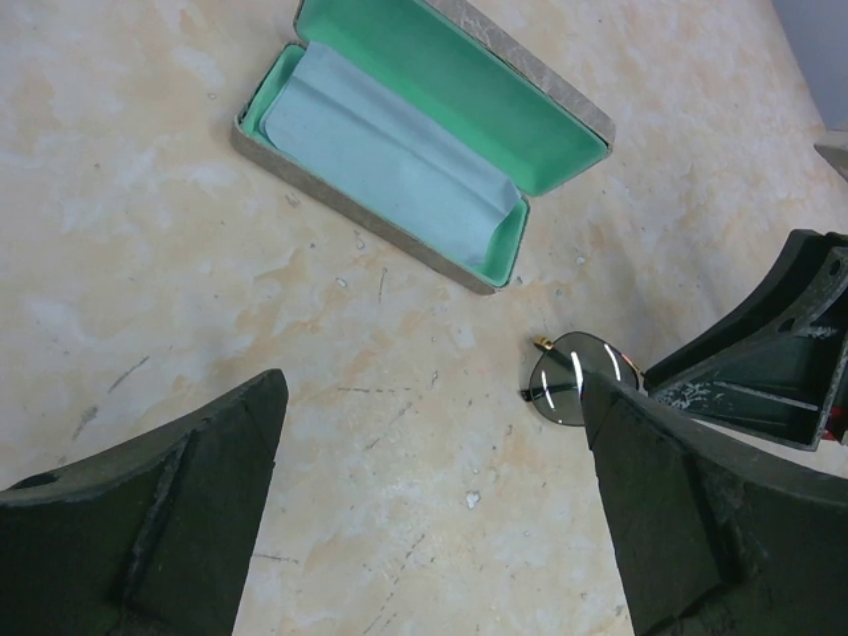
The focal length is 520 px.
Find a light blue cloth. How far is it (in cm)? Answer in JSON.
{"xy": [358, 135], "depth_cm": 27.2}
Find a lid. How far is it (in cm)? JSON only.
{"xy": [407, 43], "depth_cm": 24.0}
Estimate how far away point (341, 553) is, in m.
0.23
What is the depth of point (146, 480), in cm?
7.9
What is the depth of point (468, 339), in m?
0.29
